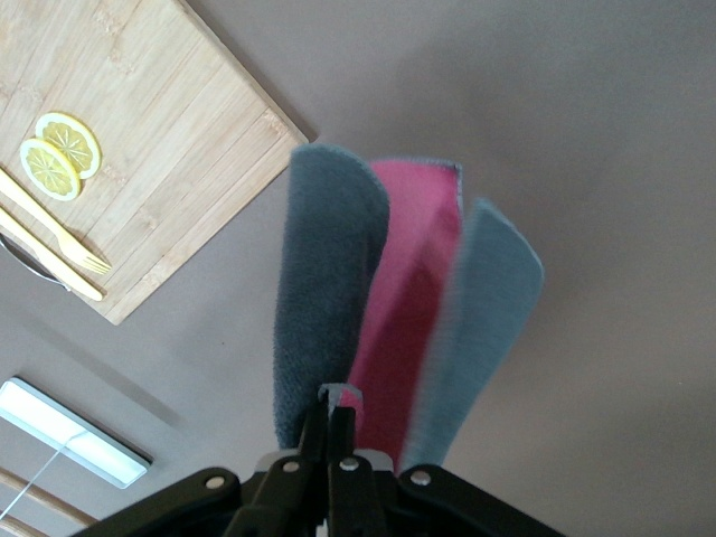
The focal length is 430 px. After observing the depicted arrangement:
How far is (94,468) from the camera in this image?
679 mm

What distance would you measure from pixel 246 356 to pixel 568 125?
0.396 metres

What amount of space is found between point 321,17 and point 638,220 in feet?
0.943

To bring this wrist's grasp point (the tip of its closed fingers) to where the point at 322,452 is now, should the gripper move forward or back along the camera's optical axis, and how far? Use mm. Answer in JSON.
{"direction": "back", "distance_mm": 37}

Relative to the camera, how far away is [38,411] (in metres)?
0.630

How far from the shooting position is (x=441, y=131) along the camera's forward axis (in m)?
0.332

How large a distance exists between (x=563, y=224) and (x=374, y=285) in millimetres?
221

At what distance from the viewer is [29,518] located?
819 mm

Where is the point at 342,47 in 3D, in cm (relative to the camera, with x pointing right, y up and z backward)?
(-1.3, 16.2, -31.4)

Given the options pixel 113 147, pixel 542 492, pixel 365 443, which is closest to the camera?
pixel 365 443

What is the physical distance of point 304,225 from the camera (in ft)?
0.576

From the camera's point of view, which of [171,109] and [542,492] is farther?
[542,492]

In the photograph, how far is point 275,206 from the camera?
391mm

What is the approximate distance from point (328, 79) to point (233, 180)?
0.383ft

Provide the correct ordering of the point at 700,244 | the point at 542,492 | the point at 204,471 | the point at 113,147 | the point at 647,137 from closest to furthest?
the point at 204,471 → the point at 647,137 → the point at 700,244 → the point at 113,147 → the point at 542,492

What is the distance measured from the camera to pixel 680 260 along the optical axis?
35.1cm

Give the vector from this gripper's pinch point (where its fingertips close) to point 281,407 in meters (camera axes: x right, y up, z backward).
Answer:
(-0.019, 0.008, 0.000)

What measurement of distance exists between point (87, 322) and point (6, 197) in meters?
0.169

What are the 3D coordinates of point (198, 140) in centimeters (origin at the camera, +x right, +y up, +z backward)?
(-13.4, 10.7, -35.6)

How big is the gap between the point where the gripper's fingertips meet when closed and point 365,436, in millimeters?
28

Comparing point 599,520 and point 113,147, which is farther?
point 599,520

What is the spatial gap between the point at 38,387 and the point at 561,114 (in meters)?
0.737

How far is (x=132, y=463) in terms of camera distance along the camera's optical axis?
65.6cm

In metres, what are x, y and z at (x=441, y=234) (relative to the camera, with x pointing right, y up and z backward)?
(0.041, 0.018, -0.218)

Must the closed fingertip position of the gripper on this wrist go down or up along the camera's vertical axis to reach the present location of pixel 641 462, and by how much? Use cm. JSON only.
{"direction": "down", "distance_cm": 15.4}

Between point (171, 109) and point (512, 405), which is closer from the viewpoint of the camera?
point (171, 109)

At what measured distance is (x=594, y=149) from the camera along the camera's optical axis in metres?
0.319
